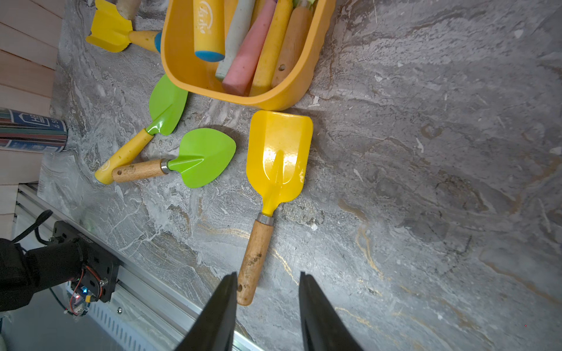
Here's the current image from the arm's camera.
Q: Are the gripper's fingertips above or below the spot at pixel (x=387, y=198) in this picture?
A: Below
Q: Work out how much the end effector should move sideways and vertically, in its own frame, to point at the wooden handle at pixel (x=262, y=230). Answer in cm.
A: 0.9 cm to the left, 5.5 cm down
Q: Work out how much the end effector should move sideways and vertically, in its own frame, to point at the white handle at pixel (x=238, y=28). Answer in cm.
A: 3.6 cm to the left, 12.5 cm up
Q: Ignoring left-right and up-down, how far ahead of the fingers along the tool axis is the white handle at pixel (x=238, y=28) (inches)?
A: ~7.9 in
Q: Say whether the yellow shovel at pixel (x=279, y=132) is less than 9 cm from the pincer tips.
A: No
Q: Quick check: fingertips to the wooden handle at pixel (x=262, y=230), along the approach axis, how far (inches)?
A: ~3.8 in
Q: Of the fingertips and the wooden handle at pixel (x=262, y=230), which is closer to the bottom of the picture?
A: The fingertips
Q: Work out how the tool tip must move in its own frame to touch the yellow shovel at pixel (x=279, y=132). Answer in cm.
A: 0.9 cm to the right, 3.1 cm up, 14.1 cm forward
